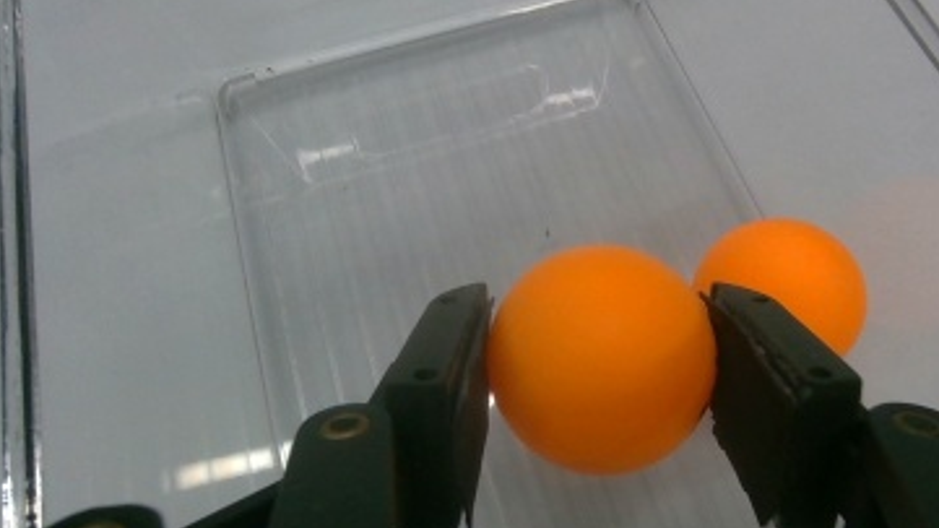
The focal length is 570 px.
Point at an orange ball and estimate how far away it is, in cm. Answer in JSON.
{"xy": [602, 342], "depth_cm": 8.2}
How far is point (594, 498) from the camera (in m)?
0.15
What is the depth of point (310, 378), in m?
0.16
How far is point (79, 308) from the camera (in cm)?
16.6
